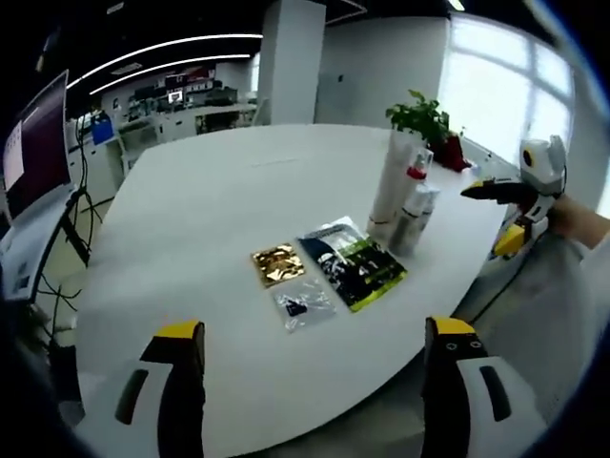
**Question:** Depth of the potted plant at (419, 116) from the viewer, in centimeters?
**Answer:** 78.1 centimeters

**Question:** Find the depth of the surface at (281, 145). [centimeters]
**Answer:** 74.5 centimeters

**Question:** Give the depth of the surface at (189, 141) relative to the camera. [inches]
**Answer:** 30.9 inches

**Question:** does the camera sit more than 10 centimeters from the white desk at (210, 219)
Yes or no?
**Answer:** yes

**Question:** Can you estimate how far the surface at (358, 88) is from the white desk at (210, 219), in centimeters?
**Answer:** 326.4 centimeters

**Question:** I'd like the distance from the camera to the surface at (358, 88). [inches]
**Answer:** 100.9 inches

